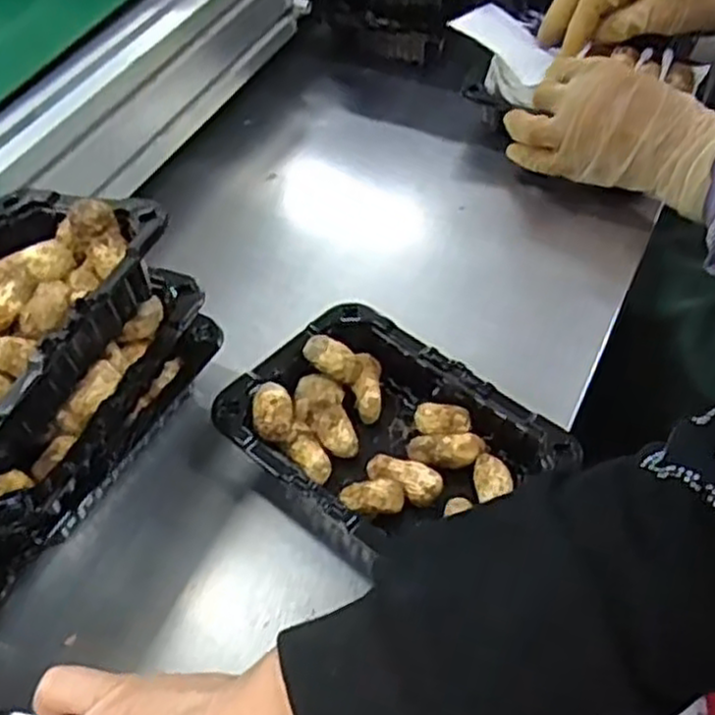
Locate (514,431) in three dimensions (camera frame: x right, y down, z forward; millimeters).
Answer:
(91, 44, 438)

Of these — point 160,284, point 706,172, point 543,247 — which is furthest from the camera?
point 543,247

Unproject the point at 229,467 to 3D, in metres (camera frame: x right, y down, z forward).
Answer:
(-0.079, 0.069, 0.472)

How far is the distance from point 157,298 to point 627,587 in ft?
1.008

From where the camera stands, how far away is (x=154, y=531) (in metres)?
0.447

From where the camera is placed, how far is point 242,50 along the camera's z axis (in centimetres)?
68.3

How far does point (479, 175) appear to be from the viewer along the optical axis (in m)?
0.646

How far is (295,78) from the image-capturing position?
0.715m

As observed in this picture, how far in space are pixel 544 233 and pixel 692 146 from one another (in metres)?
0.117

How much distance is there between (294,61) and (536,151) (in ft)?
0.821

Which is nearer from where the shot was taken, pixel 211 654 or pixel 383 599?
pixel 383 599

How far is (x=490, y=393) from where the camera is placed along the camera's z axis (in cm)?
44.4

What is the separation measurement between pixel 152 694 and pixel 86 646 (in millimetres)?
140

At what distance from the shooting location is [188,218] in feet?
2.167

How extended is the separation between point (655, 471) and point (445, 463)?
0.547 feet

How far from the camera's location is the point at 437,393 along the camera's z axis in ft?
1.530

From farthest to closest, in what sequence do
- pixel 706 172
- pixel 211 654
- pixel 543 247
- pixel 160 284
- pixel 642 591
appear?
pixel 543 247
pixel 706 172
pixel 160 284
pixel 211 654
pixel 642 591

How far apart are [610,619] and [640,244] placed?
1.251 feet

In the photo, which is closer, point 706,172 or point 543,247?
point 706,172

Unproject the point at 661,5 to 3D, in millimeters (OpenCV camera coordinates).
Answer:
(244, -280, 629)

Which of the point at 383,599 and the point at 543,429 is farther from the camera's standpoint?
the point at 543,429

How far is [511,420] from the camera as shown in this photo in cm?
43.7

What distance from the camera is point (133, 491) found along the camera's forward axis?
0.455m
